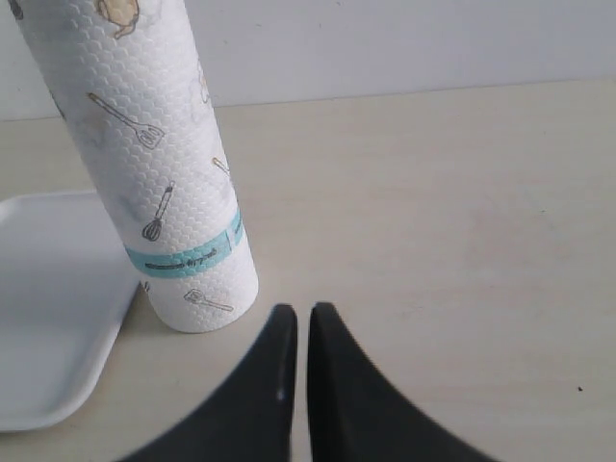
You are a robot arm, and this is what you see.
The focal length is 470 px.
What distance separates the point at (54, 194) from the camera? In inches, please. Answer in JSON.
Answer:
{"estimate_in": 20.1}
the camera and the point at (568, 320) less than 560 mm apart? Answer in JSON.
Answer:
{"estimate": true}
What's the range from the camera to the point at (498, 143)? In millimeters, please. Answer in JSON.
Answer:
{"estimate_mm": 523}
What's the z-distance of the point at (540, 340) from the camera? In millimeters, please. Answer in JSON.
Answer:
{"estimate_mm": 312}
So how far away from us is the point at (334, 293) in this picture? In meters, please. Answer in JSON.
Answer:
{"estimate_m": 0.363}
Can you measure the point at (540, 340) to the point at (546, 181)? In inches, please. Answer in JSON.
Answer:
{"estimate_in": 7.8}
